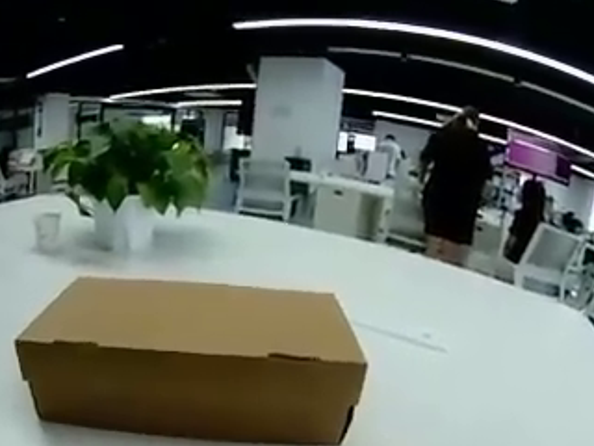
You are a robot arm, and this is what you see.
(1) From this vantage point, how far off is the surface at (x=277, y=153)?
Solution: 586cm
(2) is the camera less than 60cm away from the surface at (x=51, y=389)
Answer yes or no.
Solution: Yes
(3) How far is the surface at (x=390, y=123) from the surface at (x=277, y=153)?
Solution: 199cm
(4) Is the surface at (x=414, y=210) at less than 200cm from the camera? Answer yes or no.
Solution: No
(5) Can you tell how far the surface at (x=30, y=307) is from the camera?
Solution: 50cm
(6) Could you check which is nearer to the camera, the surface at (x=390, y=123) or the surface at (x=323, y=43)?
Solution: The surface at (x=323, y=43)
